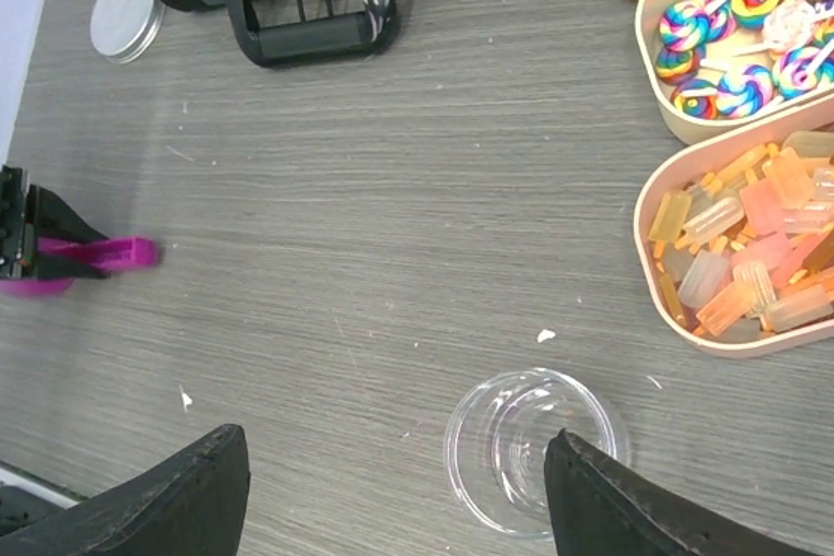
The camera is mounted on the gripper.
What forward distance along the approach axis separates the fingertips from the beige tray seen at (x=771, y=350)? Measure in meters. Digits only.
0.121
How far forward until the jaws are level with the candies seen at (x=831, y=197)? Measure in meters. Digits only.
0.167
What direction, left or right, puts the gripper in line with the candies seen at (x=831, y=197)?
right
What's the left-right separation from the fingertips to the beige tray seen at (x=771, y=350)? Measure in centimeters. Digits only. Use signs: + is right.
17.6
